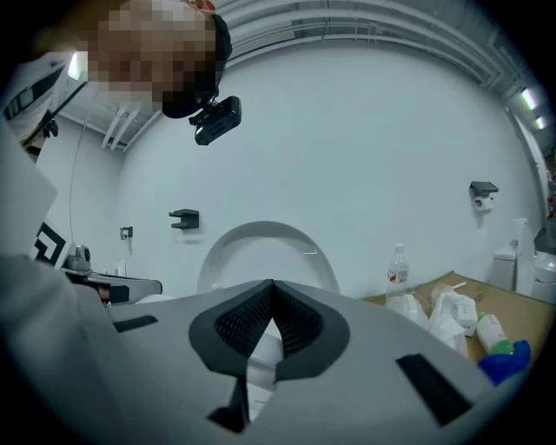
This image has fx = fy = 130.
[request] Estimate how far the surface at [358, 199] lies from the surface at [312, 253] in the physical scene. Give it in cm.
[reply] 34.3
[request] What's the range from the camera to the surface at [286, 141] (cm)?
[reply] 58.1
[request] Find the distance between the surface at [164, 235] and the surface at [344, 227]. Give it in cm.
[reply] 110.2
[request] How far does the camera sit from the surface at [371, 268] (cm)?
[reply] 42.3
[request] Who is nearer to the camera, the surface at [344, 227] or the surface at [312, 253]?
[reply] surface at [312, 253]
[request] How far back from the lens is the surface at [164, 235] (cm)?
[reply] 76.5
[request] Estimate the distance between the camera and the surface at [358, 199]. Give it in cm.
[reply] 46.7
